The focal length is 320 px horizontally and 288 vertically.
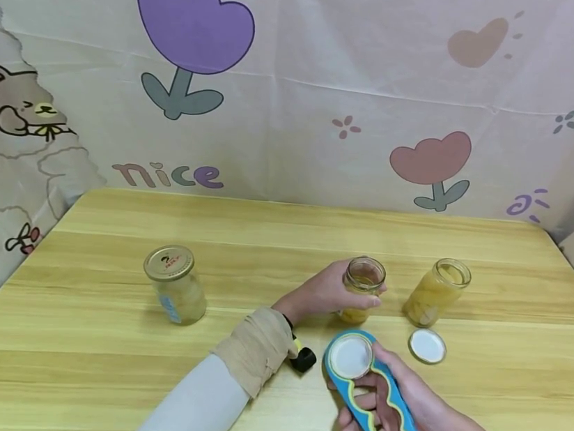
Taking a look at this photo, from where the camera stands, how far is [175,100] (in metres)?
0.517

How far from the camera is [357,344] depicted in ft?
1.423

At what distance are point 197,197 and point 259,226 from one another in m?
0.158

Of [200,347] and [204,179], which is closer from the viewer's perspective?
[200,347]

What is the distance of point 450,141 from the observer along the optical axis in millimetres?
543

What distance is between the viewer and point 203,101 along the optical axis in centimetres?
51.2

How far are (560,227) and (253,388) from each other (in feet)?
2.405

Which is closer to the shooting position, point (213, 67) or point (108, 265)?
point (213, 67)

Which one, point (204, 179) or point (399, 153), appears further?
point (204, 179)

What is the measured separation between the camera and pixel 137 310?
498mm

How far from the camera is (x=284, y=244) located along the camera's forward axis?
62.1 centimetres

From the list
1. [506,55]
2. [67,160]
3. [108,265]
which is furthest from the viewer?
[67,160]

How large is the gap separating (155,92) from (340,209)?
41.4 centimetres

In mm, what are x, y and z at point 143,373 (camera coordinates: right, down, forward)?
(-182, 225, 441)

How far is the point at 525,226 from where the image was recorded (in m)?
0.686

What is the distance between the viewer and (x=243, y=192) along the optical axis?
690 millimetres

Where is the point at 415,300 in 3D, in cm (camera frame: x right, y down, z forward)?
(19.5, 14.5, 47.6)

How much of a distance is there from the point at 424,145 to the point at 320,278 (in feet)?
1.059

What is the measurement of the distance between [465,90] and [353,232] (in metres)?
0.340

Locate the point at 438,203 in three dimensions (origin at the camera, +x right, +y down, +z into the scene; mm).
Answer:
(332, -28, 678)

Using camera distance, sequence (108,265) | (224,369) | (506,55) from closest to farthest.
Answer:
(224,369) < (506,55) < (108,265)

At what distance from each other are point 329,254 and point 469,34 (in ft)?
1.425

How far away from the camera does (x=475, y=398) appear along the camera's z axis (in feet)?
1.408
